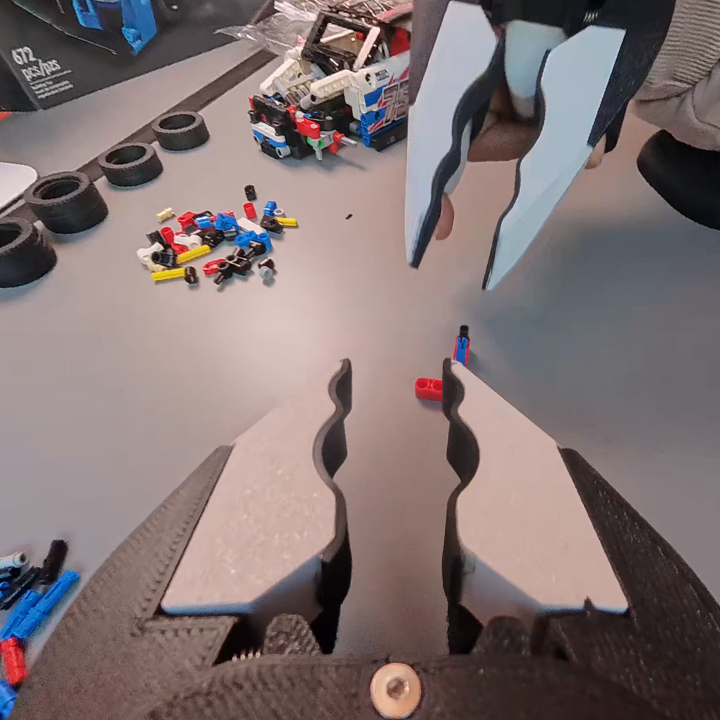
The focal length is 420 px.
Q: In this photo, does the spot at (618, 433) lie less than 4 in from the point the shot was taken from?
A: No
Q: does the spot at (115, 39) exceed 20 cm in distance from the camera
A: Yes
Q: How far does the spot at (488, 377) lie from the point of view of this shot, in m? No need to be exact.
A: Roughly 0.21 m
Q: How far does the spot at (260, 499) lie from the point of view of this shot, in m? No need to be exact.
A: Roughly 0.08 m
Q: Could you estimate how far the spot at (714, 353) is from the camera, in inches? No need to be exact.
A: Roughly 8 in
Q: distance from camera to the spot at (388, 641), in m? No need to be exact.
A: Roughly 0.14 m
